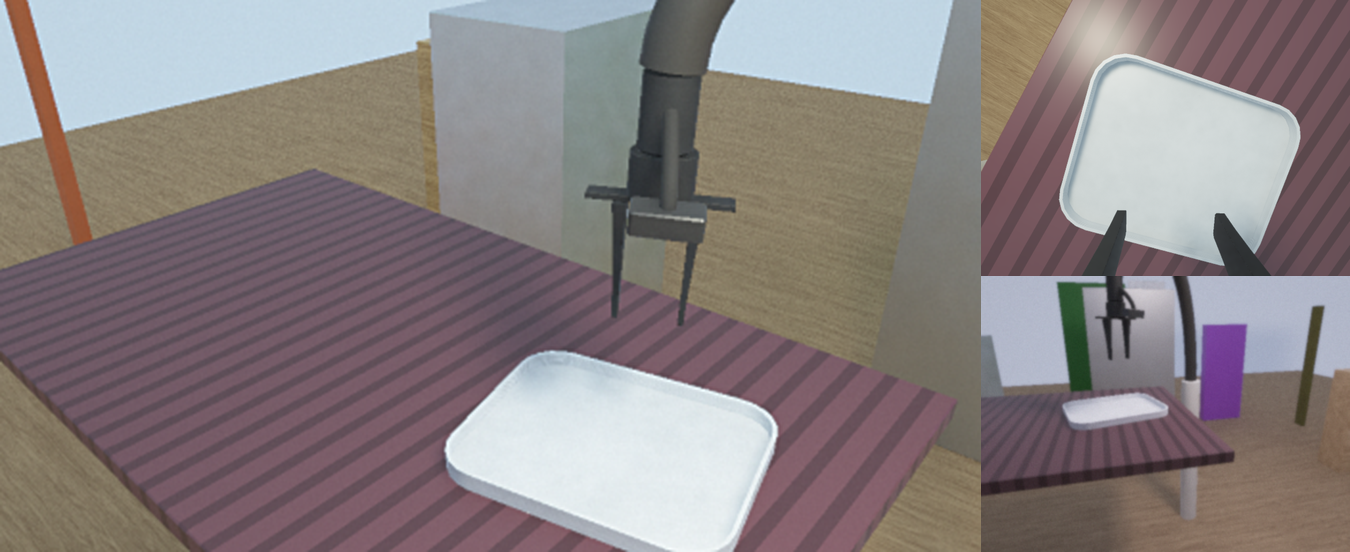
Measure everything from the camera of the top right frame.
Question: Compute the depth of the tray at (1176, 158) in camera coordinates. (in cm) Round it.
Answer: 29 cm, roughly.

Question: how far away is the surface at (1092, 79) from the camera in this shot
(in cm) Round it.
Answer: The surface at (1092, 79) sits about 26 cm away.

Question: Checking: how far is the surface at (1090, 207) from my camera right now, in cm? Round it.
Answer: Maybe 30 cm.

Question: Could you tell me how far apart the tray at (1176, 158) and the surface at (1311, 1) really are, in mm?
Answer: It comes to 298 mm.

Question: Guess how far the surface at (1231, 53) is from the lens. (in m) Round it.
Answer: It's about 0.28 m away.

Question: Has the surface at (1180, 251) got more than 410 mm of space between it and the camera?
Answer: No.

